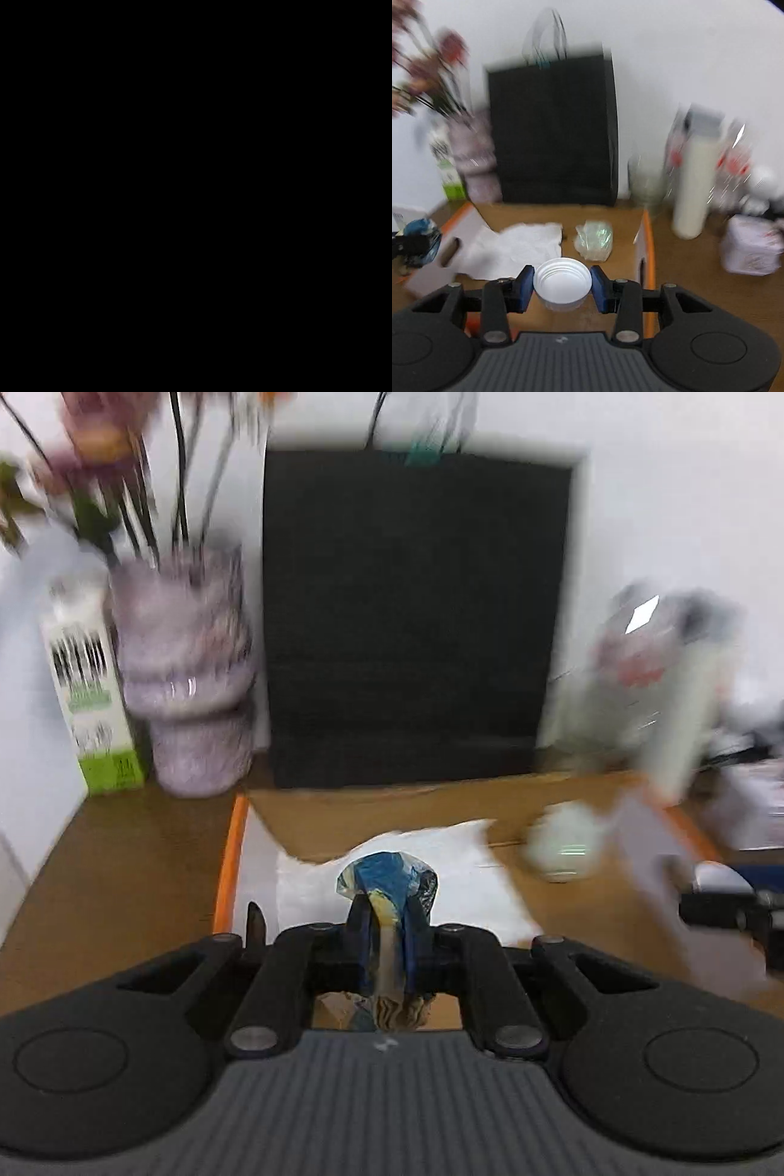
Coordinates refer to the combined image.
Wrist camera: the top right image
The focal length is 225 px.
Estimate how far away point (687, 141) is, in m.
0.295
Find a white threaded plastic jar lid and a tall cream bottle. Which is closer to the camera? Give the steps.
White threaded plastic jar lid: at (561, 283), depth ≈ 11.5 cm
Tall cream bottle: at (695, 187), depth ≈ 31.7 cm
Comparison: 11.5 < 31.7
Closer: white threaded plastic jar lid
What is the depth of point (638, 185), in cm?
41.1
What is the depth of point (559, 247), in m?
0.363
